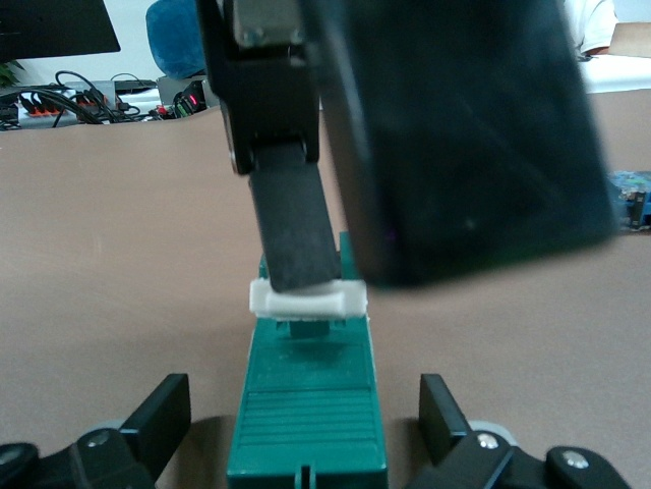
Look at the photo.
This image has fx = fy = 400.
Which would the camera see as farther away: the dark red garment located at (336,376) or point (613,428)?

can't see any dark red garment

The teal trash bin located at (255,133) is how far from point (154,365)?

teal trash bin not found

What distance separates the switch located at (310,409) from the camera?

11.9 centimeters

